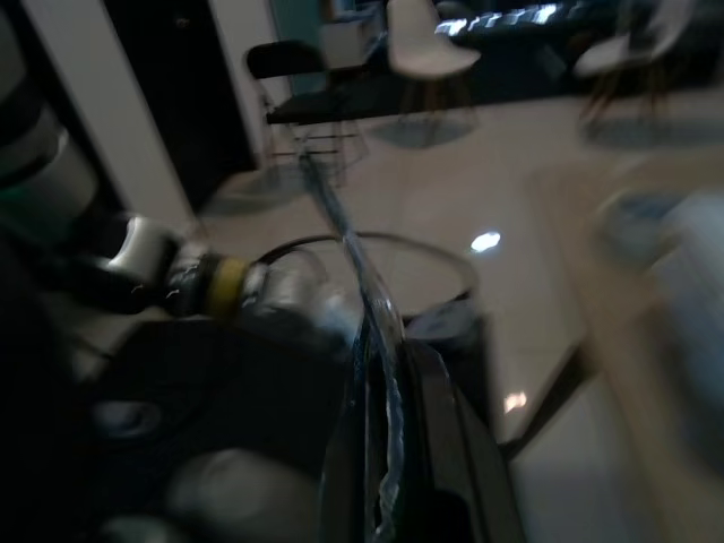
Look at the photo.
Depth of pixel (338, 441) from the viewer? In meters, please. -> 0.077m.
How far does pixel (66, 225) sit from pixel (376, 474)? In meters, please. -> 0.326m.
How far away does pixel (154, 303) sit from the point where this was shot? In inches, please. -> 13.5in.
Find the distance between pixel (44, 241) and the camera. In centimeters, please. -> 31.5cm.
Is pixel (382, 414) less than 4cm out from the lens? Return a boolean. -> False
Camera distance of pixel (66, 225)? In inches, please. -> 12.5in.
